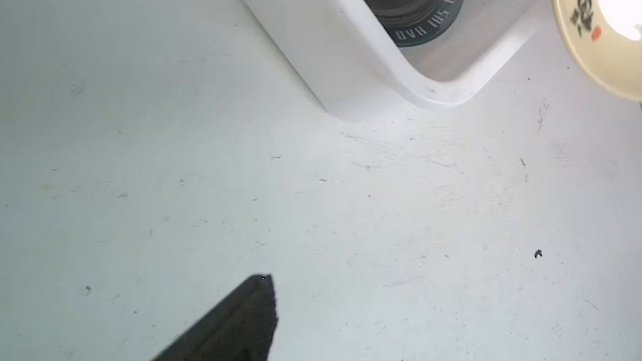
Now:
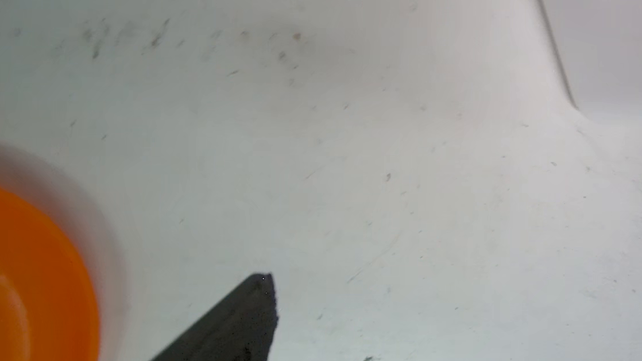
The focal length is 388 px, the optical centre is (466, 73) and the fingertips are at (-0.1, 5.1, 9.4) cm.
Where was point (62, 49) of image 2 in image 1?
out of view
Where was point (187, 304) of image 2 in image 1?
out of view
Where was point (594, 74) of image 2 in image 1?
[328, 80]
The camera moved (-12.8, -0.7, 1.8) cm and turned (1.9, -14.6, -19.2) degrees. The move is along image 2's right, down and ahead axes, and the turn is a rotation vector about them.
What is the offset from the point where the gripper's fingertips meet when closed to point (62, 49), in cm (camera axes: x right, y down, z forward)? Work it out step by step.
Match in image 1: out of view, so can't triangulate
Depth by eye: about 17.7 cm
Right of the camera = (x - centre x) * depth / focal length = (62 - 466) * 17.7 / 388 = -18.4 cm
Down from the camera = (y - centre y) * depth / focal length = (49 - 73) * 17.7 / 388 = -1.1 cm
Offset = (right, down, depth) - fingertips = (-18.4, -1.1, 17.7) - (-0.1, 5.1, 9.4) = (-18.3, -6.2, 8.3) cm
Would closing now pinch that exact spot? no
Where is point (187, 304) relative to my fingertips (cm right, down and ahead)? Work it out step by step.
Match in image 1: out of view, so can't triangulate
Depth by eye: about 18.3 cm
Right of the camera: about -13.2 cm
Down from the camera: about 10.2 cm
Offset = (right, down, depth) - fingertips = (-13.2, 10.2, 18.3) - (-0.1, 5.1, 9.4) = (-13.1, 5.1, 8.9) cm
Would closing now pinch that exact spot? no
